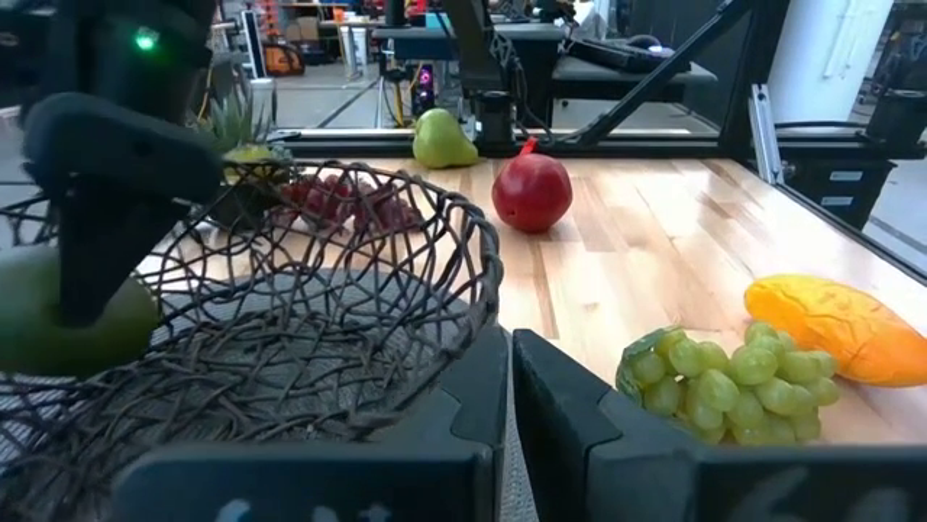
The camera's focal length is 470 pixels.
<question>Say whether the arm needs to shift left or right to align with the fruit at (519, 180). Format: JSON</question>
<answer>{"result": "right"}</answer>
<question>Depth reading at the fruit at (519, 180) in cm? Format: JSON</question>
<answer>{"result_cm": 42.8}</answer>
